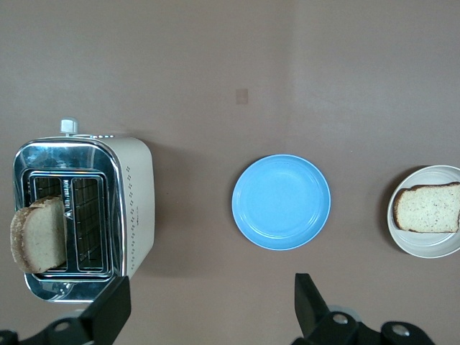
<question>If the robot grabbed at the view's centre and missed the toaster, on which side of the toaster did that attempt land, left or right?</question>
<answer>Right.</answer>
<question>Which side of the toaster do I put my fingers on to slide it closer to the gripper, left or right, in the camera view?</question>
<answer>Left.</answer>
